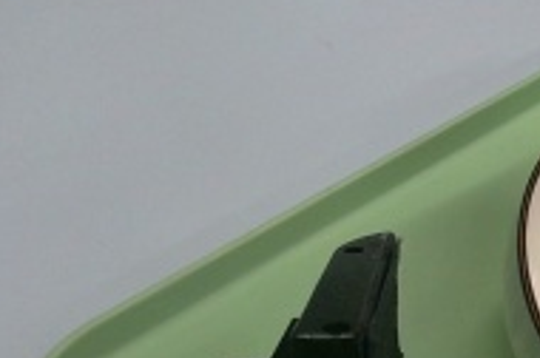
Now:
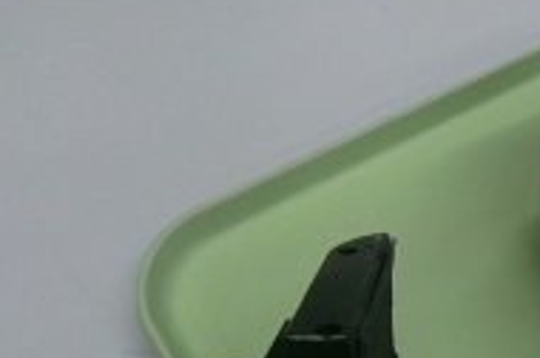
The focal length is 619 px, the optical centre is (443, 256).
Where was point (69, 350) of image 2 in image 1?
out of view
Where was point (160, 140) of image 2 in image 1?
[56, 223]
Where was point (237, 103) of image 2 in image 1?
[151, 171]
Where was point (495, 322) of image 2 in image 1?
out of view
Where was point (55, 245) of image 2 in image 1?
out of view
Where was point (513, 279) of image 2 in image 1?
out of view
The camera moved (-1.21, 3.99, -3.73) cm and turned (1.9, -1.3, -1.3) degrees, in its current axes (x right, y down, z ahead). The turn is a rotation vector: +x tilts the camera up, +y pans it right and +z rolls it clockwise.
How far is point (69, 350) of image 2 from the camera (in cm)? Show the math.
Same point in image 1: out of view, so can't triangulate
Estimated depth ≈ 20.3 cm
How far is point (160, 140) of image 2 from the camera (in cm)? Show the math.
Same point in image 1: (56, 223)
Lens distortion: small
Without the rotation = (56, 223) rotated by (-1.9, 1.3, 1.3) degrees = (76, 235)
Parallax in y = 235 − 140 = 95 px
Pixels from centre = 235 − 256 = -21 px
Depth = (focal length × move down − pixels from centre × move ahead) / parallax = (619 × 3.99 − (-21) × (-3.73)) / 95 = (2469.81 − 78.33) / 95 = 2391.48 / 95 = 25.2 cm
